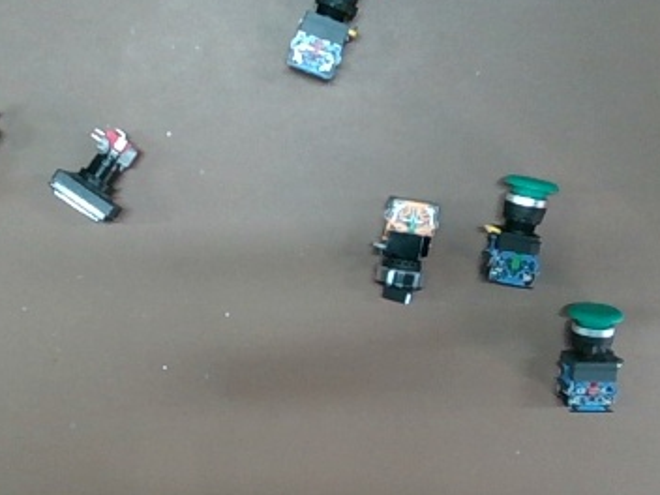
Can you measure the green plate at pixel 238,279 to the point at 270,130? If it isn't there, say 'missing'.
missing

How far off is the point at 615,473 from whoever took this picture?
60.5 cm

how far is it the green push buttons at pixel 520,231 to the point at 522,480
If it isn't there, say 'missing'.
21.0 cm

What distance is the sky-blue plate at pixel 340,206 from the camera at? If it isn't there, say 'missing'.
missing

